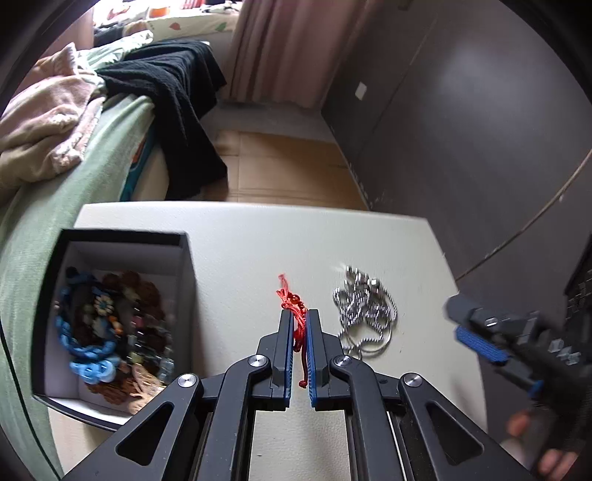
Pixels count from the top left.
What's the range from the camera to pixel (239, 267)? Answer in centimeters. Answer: about 18 cm
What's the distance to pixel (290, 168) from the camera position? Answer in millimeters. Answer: about 940 mm
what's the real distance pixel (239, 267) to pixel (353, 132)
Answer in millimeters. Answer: about 1105 mm
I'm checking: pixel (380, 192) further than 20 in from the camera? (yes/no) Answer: yes
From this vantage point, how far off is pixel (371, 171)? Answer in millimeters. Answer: about 908 mm
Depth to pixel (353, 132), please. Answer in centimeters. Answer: about 101 cm
